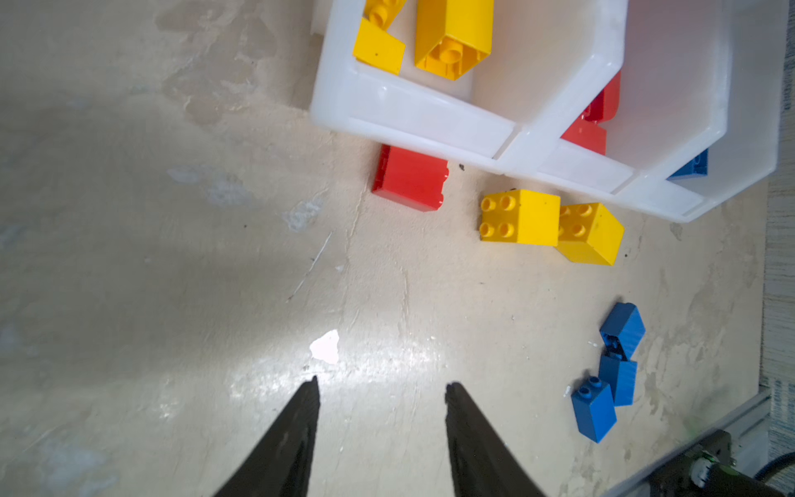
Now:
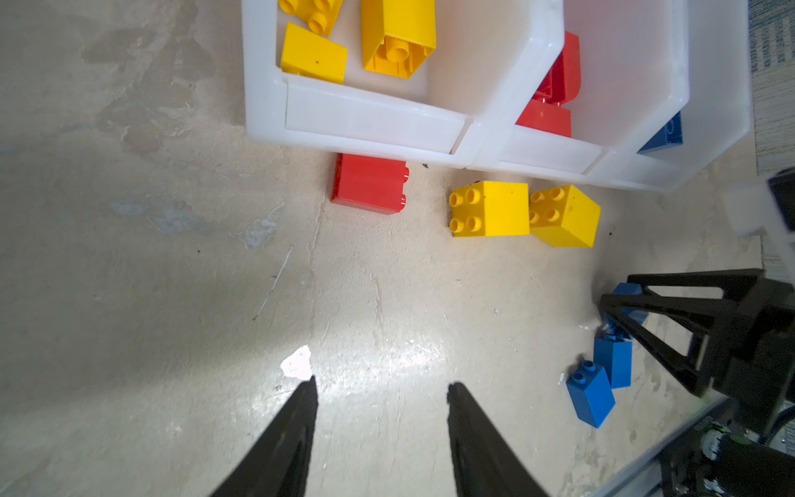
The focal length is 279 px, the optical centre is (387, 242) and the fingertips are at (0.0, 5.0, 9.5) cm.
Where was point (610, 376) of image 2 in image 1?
[614, 393]
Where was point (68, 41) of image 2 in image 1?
[144, 6]
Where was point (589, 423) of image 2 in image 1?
[589, 437]
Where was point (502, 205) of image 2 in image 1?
[536, 214]
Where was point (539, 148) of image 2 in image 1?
[576, 164]
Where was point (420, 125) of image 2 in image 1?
[470, 127]
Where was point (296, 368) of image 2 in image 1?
[324, 351]
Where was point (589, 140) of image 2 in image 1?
[622, 161]
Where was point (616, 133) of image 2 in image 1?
[650, 157]
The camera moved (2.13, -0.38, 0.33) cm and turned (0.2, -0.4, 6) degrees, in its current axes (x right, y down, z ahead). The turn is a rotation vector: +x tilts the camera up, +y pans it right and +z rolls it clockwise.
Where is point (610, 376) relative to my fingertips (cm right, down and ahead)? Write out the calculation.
Match in image 1: (614, 393)
Lens distortion: small, but non-square pixels can throw off triangulation
Depth by eye ≈ 24.0 cm
Right of the camera ≈ 19.4 cm
Down from the camera ≈ 10.8 cm
From the fingertips = (right, down, depth) - fingertips = (19.4, 10.8, 24.0) - (0.0, 5.0, 9.5) = (19.4, 5.8, 14.5) cm
Is that point where the fingertips would close? no
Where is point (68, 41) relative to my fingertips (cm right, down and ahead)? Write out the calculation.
Match in image 1: (144, 6)
Lens distortion: small
With the camera's turn undone = (144, 6) rotated by (-0.2, 0.4, -6) degrees = (125, 35)
Disparity in x = 125 - 68 = 57 px
Pixels from centre = 125 - 387 = -262 px
Depth = (focal length · move right - pixels from centre · move ahead) / disparity = (279 · 2.13 - (-262) · 0.33) / 57 = (594.27 - (-86.46)) / 57 = 680.73 / 57 = 11.9 cm
Right of the camera ≈ -13.7 cm
Down from the camera ≈ -8.1 cm
From the fingertips = (right, down, depth) - fingertips = (-13.7, -8.1, 11.9) - (0.0, 5.0, 9.5) = (-13.7, -13.1, 2.4) cm
Is that point where the fingertips would close? no
